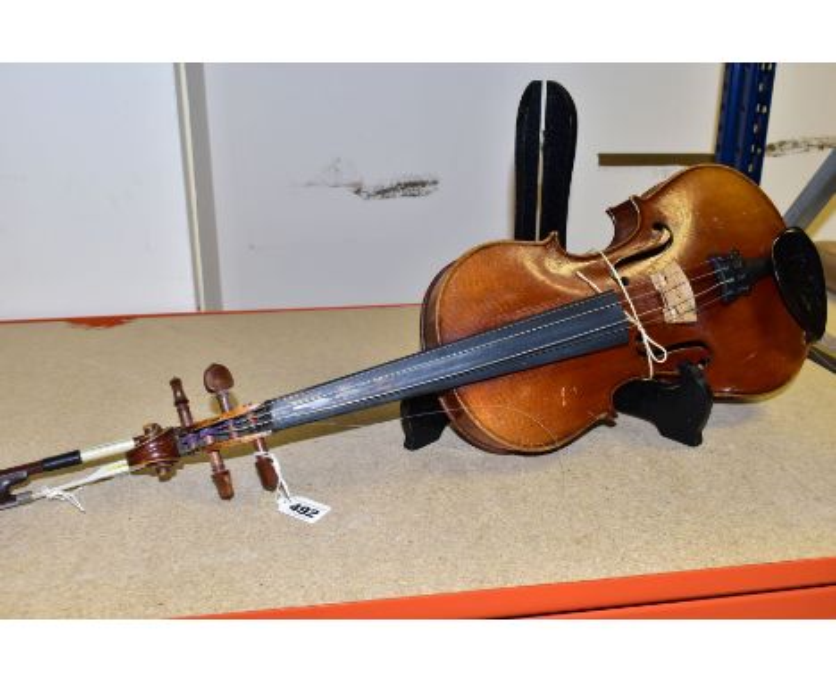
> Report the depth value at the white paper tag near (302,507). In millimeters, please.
Approximately 962 mm.
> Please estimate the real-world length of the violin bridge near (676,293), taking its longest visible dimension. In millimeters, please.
I make the violin bridge near (676,293) about 46 mm.
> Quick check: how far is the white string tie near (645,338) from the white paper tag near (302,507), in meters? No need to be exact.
I get 0.29 m.
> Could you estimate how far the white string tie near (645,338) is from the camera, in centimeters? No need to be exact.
Roughly 99 cm.
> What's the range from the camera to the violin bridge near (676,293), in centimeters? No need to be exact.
I'd estimate 100 cm.
